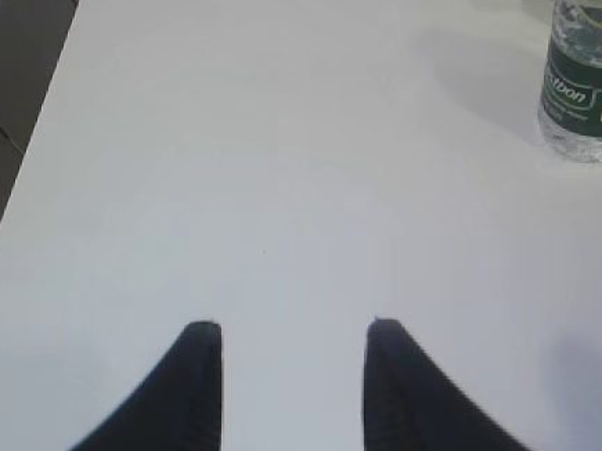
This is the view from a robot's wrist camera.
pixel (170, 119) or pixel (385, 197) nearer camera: Pixel (385, 197)
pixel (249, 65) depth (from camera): 0.508 m
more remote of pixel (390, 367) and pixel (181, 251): Pixel (181, 251)
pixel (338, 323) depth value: 0.386 m
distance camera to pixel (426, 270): 0.392 m
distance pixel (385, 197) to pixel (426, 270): 0.057 m
